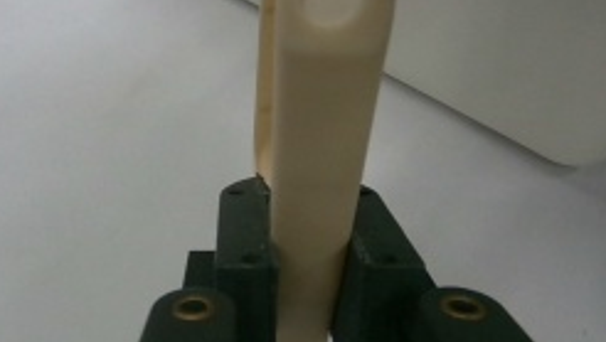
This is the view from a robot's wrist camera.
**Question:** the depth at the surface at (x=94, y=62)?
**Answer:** 25.9 cm.

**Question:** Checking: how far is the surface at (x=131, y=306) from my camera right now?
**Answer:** 18.3 cm.

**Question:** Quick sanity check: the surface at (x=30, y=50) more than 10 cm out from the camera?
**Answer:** Yes.

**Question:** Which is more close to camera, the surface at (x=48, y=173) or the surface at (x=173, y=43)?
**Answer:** The surface at (x=48, y=173).

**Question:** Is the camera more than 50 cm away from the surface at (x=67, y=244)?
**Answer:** No.

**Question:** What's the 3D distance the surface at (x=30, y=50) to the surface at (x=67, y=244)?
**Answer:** 12.0 cm.

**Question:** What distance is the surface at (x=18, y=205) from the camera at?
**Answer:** 20.2 cm.

